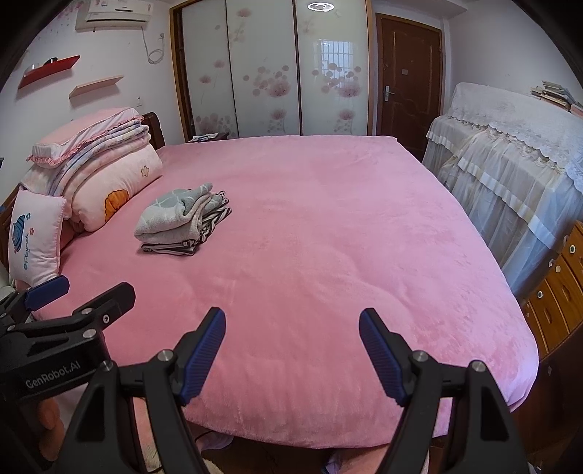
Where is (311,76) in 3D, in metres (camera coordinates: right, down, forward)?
(0.188, -1.728, 1.695)

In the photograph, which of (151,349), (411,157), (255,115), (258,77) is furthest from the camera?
(255,115)

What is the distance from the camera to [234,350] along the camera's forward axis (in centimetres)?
34.9

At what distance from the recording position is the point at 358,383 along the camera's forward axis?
296 mm

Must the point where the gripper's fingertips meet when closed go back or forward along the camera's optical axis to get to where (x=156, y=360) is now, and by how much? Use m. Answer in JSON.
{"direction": "back", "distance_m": 0.058}

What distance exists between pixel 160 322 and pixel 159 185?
0.900 metres

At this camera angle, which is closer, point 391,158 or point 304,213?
point 304,213

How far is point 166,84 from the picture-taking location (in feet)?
5.337

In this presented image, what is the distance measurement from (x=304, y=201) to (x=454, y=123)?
1.608m

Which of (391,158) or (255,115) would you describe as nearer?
(391,158)

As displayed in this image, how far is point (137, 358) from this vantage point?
1.091 feet

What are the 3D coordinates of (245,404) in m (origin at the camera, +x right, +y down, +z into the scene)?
(-0.073, 0.237, 0.283)

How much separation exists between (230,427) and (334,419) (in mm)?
167

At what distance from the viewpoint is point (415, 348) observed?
12.78 inches

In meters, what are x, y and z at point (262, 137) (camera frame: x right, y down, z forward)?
(-0.235, -0.893, 1.578)

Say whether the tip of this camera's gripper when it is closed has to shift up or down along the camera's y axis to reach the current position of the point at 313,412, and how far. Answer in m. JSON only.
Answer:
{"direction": "down", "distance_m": 0.204}

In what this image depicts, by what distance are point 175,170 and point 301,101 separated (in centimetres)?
149.1

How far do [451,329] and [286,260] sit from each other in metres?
0.393

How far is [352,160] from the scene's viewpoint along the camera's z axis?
1.035 m

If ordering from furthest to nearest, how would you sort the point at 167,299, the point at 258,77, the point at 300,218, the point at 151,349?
the point at 258,77 → the point at 300,218 → the point at 167,299 → the point at 151,349

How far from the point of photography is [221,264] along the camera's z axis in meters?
0.526

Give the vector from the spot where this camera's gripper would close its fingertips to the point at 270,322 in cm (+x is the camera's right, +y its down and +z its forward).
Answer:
(-4.0, 9.2, 26.1)

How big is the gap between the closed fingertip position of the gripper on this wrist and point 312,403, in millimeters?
247

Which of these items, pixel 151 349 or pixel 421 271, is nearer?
pixel 151 349

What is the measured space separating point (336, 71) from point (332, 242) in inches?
81.45

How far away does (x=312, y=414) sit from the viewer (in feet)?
0.885

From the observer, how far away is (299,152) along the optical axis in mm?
1186
